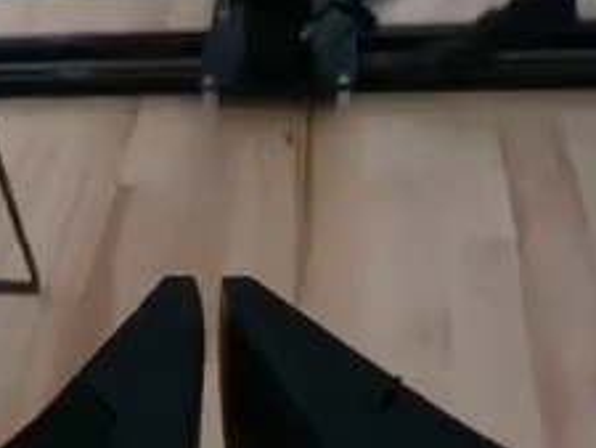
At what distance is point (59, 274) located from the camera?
58.5cm

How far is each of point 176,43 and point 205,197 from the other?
0.204m

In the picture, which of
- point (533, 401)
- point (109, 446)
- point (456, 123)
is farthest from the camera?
point (456, 123)

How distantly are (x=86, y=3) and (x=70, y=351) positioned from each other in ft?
1.486

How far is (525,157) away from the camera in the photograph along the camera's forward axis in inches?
25.93

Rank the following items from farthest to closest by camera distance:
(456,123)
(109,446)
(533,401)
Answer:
(456,123), (533,401), (109,446)

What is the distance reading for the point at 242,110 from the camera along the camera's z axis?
714 mm

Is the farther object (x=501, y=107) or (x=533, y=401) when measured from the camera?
(x=501, y=107)

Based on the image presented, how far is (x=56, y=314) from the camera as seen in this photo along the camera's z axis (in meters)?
0.559

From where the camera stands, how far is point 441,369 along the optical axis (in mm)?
523

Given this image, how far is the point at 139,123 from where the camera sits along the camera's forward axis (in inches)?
27.91

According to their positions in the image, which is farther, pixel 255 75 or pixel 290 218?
pixel 255 75

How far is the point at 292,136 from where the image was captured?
2.254ft

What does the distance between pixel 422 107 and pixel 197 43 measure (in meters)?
0.211

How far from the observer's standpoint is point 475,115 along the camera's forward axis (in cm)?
69.8

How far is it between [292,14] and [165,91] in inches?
5.27

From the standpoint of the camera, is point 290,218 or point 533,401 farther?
point 290,218

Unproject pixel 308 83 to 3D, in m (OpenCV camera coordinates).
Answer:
(0.006, -0.114, 0.704)

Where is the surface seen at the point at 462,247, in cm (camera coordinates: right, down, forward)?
(10.4, 1.5, 59.3)

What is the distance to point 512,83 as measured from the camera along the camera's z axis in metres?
0.723

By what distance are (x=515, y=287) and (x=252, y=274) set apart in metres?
0.164

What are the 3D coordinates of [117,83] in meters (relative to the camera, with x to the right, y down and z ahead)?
(-0.160, -0.124, 0.740)

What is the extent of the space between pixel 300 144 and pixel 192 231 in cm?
12.2
